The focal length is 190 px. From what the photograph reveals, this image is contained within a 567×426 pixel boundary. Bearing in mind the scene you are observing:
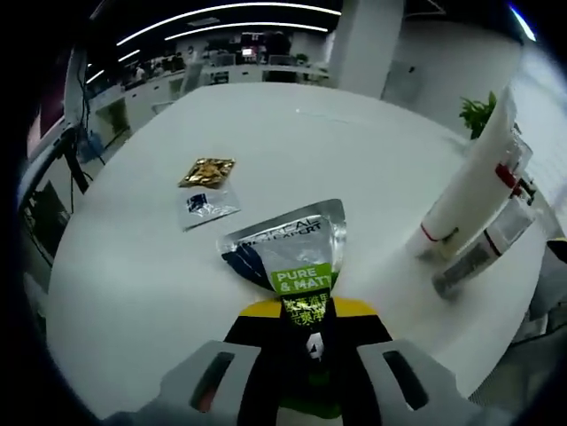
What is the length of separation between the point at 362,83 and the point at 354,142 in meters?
2.56

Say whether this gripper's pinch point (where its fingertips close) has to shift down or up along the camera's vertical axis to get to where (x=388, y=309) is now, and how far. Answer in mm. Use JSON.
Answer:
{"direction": "down", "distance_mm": 28}

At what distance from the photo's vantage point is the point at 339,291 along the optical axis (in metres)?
0.14

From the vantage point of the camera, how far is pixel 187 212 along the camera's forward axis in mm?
174

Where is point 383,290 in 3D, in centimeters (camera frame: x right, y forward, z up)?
(7.2, 14.8, -6.4)

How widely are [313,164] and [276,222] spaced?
14.0 centimetres

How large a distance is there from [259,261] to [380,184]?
208mm

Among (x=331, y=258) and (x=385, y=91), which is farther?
(x=385, y=91)

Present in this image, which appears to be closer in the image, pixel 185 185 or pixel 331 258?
pixel 331 258

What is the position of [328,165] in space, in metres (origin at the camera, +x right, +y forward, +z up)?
(0.037, 0.263, 0.077)

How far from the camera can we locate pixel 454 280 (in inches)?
5.00

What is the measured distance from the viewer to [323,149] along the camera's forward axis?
29.5cm

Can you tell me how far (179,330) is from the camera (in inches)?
3.95

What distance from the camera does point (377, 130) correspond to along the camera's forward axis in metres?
0.43

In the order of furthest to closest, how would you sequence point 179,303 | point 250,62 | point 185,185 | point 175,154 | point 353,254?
point 250,62 → point 175,154 → point 185,185 → point 353,254 → point 179,303

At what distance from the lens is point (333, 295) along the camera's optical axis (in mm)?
141

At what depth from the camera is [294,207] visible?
19.9cm

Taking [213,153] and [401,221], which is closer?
[401,221]

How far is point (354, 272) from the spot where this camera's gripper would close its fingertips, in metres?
0.06

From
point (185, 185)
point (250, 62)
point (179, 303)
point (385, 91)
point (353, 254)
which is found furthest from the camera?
point (250, 62)

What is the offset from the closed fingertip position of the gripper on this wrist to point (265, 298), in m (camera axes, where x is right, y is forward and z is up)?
(-0.026, 0.008, -0.011)

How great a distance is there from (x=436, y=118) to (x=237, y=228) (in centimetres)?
288.9

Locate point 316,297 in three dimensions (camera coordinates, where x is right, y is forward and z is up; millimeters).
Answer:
(9, 107, -48)

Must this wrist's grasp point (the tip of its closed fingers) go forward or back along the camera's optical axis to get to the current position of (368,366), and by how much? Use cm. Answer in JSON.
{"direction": "back", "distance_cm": 7.6}

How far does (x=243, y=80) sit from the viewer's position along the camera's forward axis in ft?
5.20

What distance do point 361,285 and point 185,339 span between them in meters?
0.15

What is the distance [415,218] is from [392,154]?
178mm
